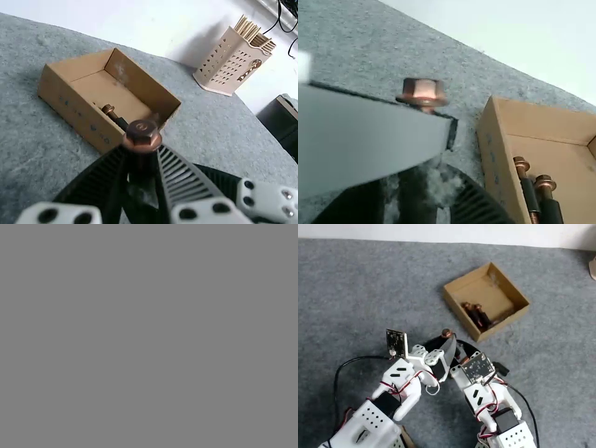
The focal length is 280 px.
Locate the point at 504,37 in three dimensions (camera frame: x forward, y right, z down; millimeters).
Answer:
(467, 95, -123)

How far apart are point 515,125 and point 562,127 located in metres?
0.056

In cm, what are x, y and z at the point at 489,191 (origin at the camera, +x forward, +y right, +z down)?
(25.2, 3.8, 7.1)

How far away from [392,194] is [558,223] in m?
0.178

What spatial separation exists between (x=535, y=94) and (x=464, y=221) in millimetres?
365

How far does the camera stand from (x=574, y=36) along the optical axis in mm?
419

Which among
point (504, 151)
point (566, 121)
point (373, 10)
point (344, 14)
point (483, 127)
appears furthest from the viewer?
point (373, 10)

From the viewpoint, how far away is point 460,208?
0.099 meters

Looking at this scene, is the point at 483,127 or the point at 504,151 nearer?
the point at 504,151

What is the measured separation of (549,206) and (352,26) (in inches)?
15.28

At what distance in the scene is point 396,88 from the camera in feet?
1.148

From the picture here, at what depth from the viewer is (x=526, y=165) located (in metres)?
0.279

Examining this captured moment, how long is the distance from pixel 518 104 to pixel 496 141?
6.9 cm

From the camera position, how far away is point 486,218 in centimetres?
9.1

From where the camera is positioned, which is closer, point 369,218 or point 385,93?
point 369,218

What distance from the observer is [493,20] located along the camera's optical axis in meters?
0.464

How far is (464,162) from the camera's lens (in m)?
0.282

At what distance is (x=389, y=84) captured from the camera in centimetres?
35.2

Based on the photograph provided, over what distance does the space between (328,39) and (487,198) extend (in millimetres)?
381

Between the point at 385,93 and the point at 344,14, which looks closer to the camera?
the point at 385,93

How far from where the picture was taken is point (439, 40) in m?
0.498

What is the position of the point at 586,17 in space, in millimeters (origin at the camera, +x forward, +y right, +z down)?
(402, 195, -132)

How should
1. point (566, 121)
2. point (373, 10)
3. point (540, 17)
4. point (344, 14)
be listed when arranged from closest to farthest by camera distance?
1. point (566, 121)
2. point (540, 17)
3. point (344, 14)
4. point (373, 10)
